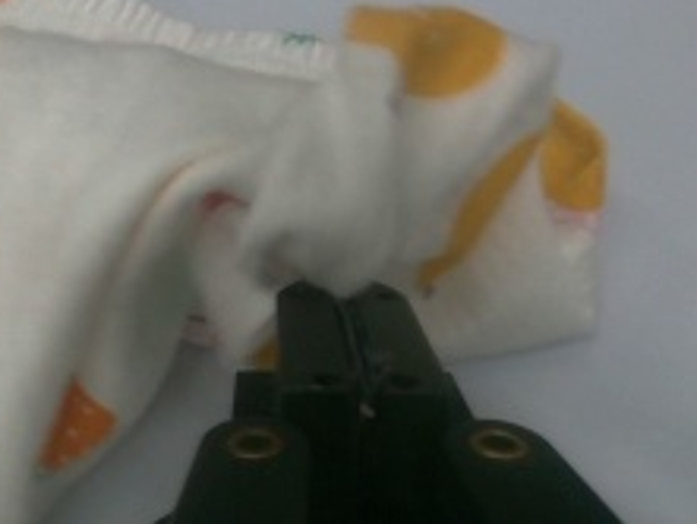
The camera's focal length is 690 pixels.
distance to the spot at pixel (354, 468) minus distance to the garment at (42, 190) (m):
-0.02
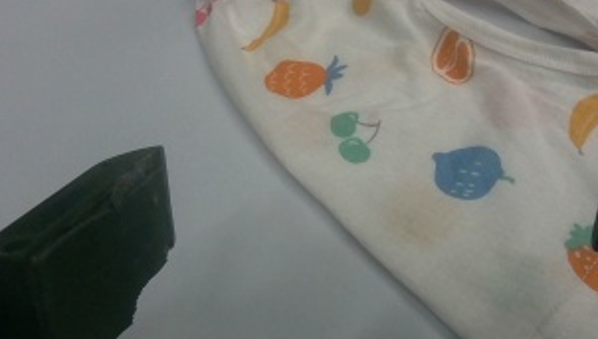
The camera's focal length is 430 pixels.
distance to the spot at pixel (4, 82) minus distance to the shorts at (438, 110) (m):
0.04
